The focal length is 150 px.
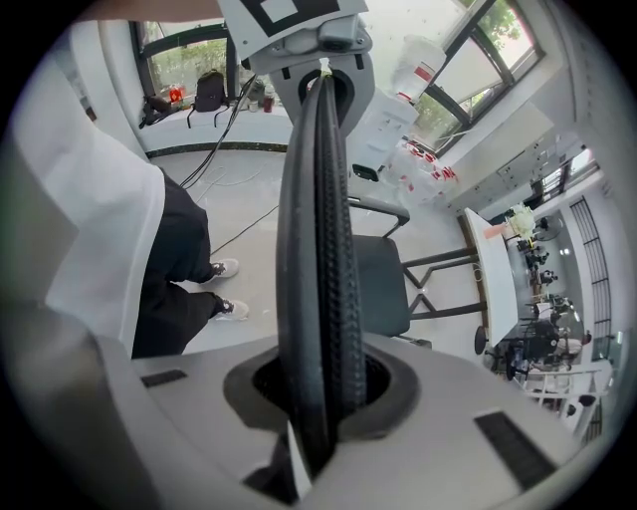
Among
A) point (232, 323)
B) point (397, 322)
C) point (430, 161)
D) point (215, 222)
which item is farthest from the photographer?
point (430, 161)

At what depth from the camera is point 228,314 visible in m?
0.783

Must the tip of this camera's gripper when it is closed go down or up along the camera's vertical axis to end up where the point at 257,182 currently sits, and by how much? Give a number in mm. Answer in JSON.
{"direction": "up", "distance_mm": 655}

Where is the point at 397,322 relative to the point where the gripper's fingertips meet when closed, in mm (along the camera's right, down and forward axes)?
(347, 269, 516)

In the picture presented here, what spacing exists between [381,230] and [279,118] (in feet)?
4.502

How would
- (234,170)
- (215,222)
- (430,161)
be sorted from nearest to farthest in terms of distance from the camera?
1. (215,222)
2. (234,170)
3. (430,161)

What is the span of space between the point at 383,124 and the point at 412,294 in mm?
1451

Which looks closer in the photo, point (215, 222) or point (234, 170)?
point (215, 222)

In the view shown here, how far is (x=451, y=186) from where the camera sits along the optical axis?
1.488 m

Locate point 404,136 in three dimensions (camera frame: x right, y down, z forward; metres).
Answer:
(0.929, -1.354, 1.361)

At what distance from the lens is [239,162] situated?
3.770 feet

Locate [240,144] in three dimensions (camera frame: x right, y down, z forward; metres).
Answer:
(-0.807, -1.036, 1.138)

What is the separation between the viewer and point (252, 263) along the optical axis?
0.969 m

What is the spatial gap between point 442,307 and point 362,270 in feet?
4.302

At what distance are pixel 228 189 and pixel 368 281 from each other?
1250 millimetres

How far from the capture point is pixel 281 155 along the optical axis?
1302 mm

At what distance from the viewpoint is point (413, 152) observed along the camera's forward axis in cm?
121.1

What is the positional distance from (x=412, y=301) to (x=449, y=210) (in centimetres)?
158.4

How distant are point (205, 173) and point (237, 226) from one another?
650 millimetres

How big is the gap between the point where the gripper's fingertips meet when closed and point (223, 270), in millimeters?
984

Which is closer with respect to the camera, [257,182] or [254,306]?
[254,306]

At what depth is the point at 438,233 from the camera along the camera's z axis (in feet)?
5.412

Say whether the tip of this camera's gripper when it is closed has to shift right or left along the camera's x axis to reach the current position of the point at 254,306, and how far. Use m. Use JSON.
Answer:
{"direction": "left", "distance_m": 0.449}

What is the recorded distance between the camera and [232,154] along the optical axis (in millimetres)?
1150

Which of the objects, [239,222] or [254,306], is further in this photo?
[239,222]

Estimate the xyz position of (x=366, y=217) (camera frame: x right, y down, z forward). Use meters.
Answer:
(0.403, -0.341, 1.386)

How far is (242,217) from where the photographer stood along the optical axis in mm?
1034
